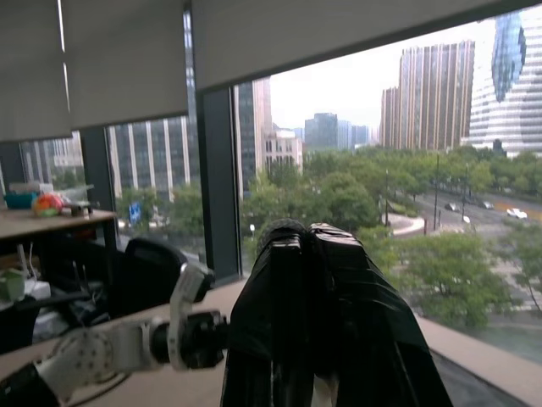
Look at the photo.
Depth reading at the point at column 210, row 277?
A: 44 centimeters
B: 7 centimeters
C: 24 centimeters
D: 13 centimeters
A
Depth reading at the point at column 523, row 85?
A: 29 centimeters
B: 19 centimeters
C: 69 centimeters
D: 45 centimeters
C
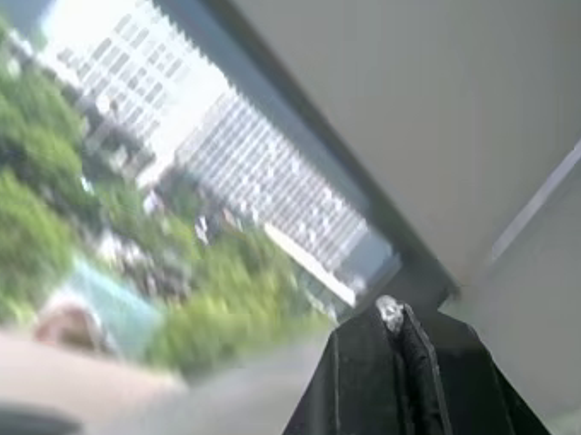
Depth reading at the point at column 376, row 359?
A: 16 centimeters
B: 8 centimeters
B
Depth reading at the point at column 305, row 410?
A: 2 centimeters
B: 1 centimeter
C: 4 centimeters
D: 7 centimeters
D
